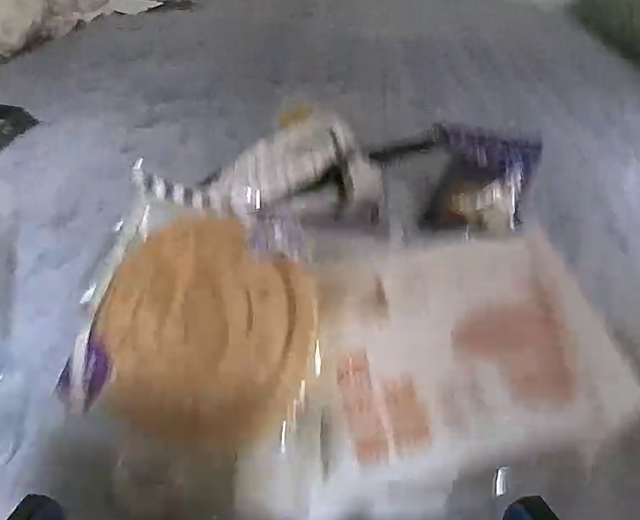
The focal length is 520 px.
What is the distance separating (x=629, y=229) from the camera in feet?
1.143

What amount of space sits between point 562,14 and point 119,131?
94.8cm

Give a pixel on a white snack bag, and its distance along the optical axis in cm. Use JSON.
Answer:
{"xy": [463, 372], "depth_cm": 19.0}

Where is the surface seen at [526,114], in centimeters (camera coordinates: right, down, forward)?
(20.6, -15.2, 48.4)

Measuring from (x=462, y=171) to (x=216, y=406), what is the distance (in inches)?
8.74

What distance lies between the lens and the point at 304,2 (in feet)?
2.611

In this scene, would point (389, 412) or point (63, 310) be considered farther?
point (63, 310)

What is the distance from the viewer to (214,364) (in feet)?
0.574

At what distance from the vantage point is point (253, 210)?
0.217 m

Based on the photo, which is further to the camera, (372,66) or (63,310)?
(372,66)

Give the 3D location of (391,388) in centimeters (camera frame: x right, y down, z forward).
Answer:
(2.7, 4.7, 18.8)

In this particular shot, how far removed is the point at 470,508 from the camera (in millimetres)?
191

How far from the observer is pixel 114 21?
29.38 inches

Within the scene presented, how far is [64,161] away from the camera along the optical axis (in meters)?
0.387

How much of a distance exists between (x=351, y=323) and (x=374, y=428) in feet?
0.159

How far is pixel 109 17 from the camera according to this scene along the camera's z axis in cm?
77.7

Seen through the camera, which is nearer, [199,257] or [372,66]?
[199,257]

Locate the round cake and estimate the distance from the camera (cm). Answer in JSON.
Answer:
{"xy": [209, 330], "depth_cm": 17.9}

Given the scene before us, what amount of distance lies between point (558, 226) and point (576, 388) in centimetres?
19.2
